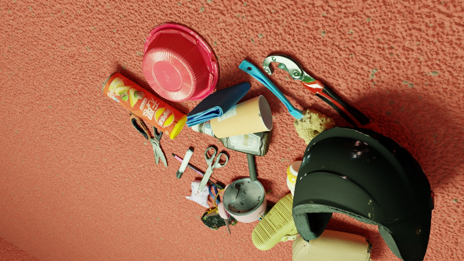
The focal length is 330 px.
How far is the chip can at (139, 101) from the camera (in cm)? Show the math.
Edge pixels: (107, 79), (182, 129)
True span parallel to the image plane: about 23.0 cm
Span in the image = sqrt((182 - 107)^2 + (129 - 79)^2) = 90 px
Distance from the camera = focal length * true span / span in the image = 330 * 23.0 / 90 = 84.3 cm
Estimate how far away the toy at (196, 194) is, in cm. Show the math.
Edge pixels: (185, 196), (209, 207)
True span parallel to the image plane: about 8.1 cm
Span in the image = sqrt((209 - 185)^2 + (207 - 196)^2) = 26 px
Distance from the camera = focal length * true span / span in the image = 330 * 8.1 / 26 = 102.8 cm
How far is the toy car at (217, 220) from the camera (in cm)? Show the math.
Edge pixels: (207, 210), (234, 225)
True span parallel to the image plane: about 9.8 cm
Span in the image = sqrt((234 - 207)^2 + (225 - 210)^2) = 31 px
Distance from the camera = focal length * true span / span in the image = 330 * 9.8 / 31 = 104.3 cm
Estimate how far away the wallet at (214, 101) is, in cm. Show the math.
Edge pixels: (187, 126), (247, 81)
True span parallel to the image plane: about 15.7 cm
Span in the image = sqrt((247 - 187)^2 + (126 - 81)^2) = 75 px
Distance from the camera = focal length * true span / span in the image = 330 * 15.7 / 75 = 69.1 cm
